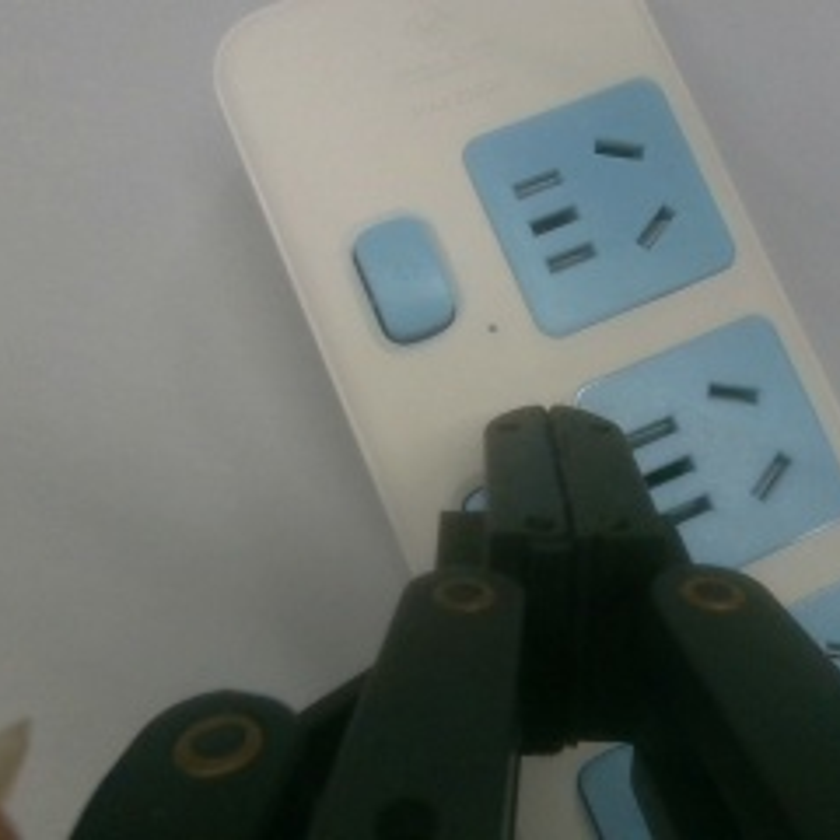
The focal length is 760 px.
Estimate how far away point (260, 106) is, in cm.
11.7
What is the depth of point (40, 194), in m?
0.142
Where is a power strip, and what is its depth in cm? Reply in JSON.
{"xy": [526, 260], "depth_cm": 11.6}
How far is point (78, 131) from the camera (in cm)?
14.4
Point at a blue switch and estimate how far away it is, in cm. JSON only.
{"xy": [400, 257], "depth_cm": 11.4}
